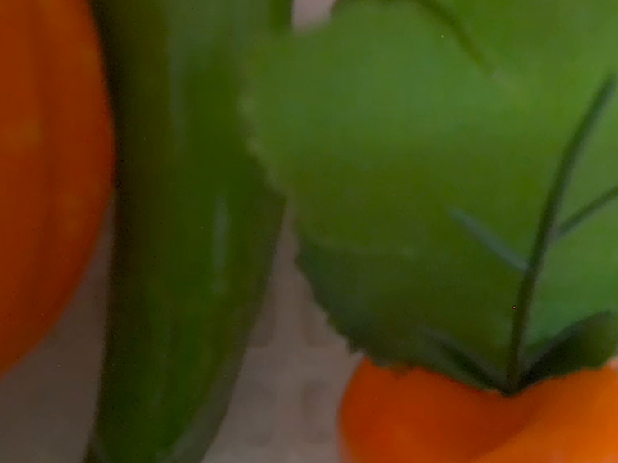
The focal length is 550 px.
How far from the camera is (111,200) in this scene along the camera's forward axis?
8.1 centimetres

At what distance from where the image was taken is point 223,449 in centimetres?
9.9

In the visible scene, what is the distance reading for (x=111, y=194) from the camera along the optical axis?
7.9 centimetres

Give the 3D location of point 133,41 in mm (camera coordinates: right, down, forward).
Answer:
(-17, -19, 71)

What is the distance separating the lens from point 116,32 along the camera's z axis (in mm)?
72

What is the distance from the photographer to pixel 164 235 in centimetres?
7.4

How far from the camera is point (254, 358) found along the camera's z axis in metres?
0.097

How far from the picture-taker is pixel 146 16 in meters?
0.070

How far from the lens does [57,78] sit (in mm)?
67

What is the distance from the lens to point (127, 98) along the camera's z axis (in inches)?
2.85
